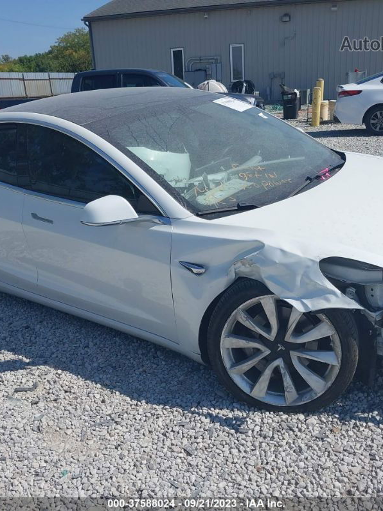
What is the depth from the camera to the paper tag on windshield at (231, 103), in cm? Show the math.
Edge pixels: (213, 100), (253, 106)
Physical size parallel to the image plane ≈ 31.5 cm
Apparent size = sqrt((253 - 213)^2 + (106 - 100)^2) = 40 px
Focal length ≈ 540 px
Distance = focal length * physical size / apparent size = 540 * 31.5 / 40 = 425.2 cm
